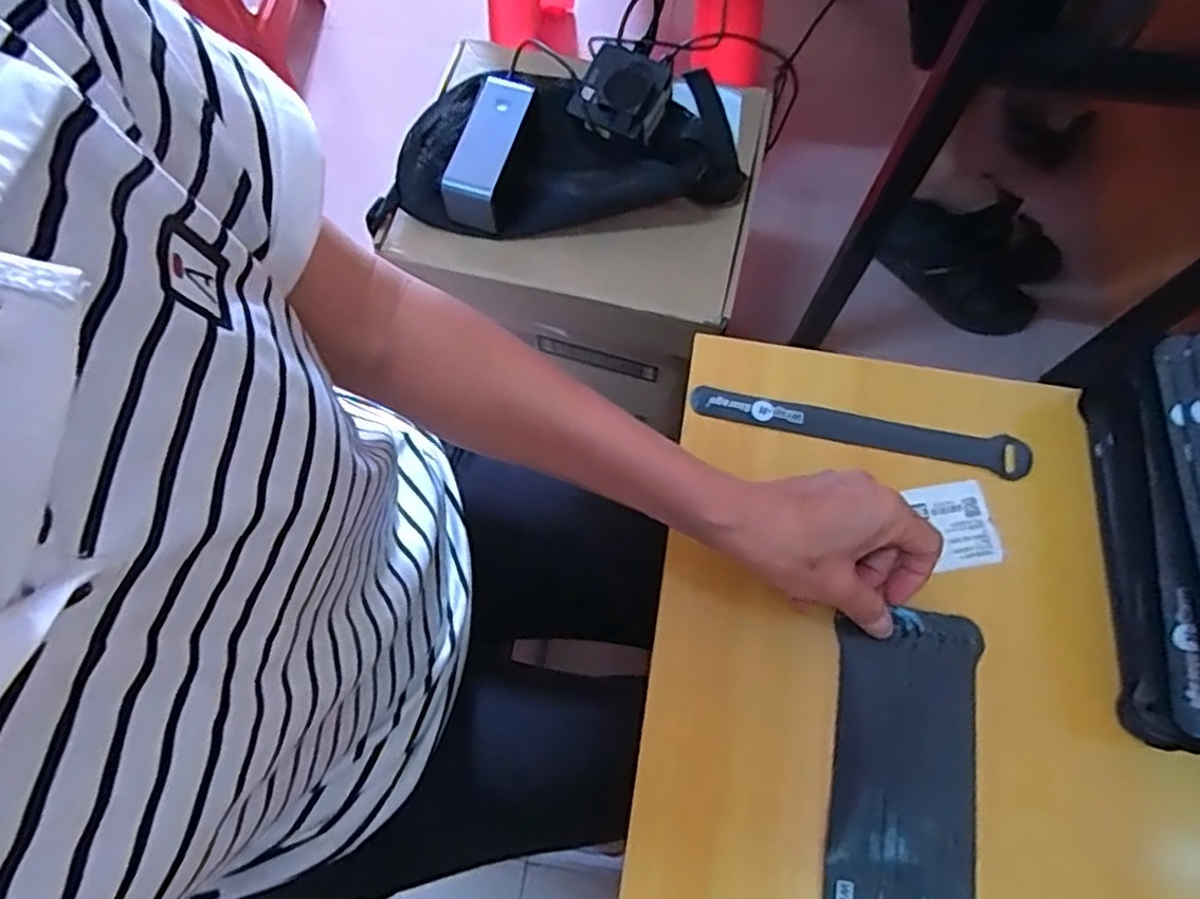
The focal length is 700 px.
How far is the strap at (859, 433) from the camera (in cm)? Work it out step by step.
Endpoints: (690, 392), (1033, 464)
True span ≈ 21.2 cm
Span in pixels = sqrt((1033 - 690)^2 + (464 - 392)^2) = 350 px
Depth = focal length * true span / span in pixels = 700 * 21.2 / 350 = 42.4 cm
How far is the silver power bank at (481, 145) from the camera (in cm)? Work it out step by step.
Endpoints: (504, 77), (464, 227)
True span ≈ 13.9 cm
Span in pixels = sqrt((504 - 464)^2 + (227 - 77)^2) = 155 px
Depth = focal length * true span / span in pixels = 700 * 13.9 / 155 = 62.8 cm
